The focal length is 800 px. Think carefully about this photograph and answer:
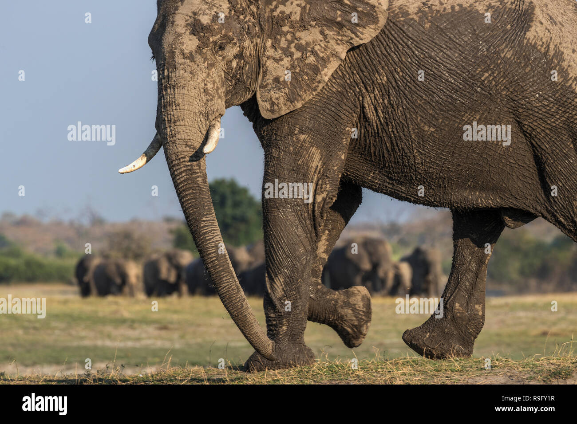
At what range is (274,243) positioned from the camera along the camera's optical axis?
7.30 meters

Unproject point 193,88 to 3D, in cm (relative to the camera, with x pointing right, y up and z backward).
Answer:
(-79, 103, -670)

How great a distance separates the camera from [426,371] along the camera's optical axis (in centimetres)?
728

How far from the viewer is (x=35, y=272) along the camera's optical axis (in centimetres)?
5603

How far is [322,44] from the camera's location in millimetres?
7246

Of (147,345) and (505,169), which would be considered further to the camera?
(147,345)

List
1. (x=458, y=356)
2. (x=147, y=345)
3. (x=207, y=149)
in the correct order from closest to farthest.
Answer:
(x=207, y=149) → (x=458, y=356) → (x=147, y=345)

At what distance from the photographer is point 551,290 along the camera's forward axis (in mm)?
53094

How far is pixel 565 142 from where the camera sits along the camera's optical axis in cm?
730

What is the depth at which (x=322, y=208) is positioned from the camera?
7461 mm

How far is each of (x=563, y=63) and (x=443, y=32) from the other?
1105 millimetres

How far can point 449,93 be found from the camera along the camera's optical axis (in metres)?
7.30

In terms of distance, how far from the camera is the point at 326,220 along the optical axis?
27.3ft

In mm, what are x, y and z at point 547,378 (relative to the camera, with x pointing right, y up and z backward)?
(2086, -1340, -6469)

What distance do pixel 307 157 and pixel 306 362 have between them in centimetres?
192

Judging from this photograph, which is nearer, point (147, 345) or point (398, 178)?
point (398, 178)

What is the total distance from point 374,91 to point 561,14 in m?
1.89

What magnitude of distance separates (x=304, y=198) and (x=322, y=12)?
171cm

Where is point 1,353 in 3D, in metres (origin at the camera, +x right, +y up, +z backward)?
(-5.73, -2.82, -16.08)

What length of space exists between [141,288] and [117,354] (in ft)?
76.6

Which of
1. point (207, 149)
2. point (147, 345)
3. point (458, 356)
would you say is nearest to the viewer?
point (207, 149)

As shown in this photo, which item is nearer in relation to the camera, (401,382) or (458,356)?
(401,382)

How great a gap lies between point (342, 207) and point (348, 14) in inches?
80.2
